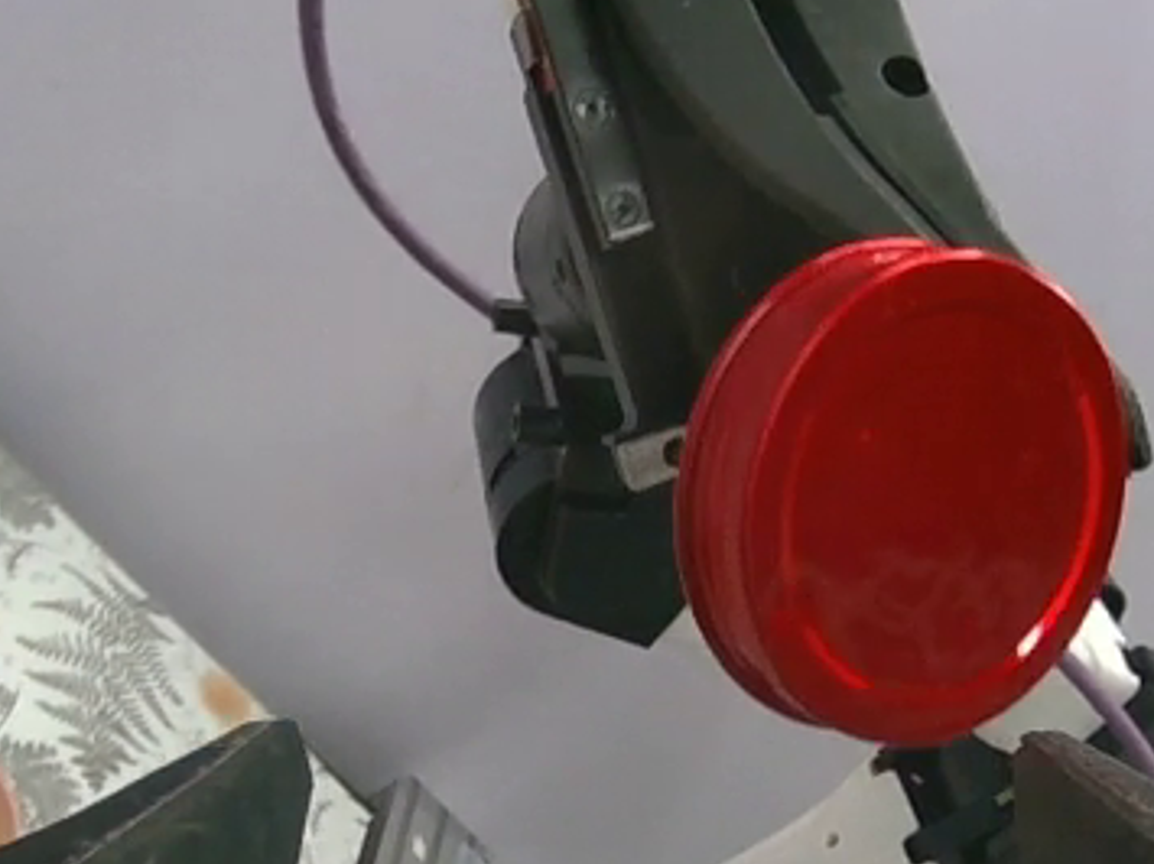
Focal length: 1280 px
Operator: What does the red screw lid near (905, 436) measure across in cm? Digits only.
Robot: 5.5
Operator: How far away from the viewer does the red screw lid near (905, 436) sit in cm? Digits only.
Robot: 14.6
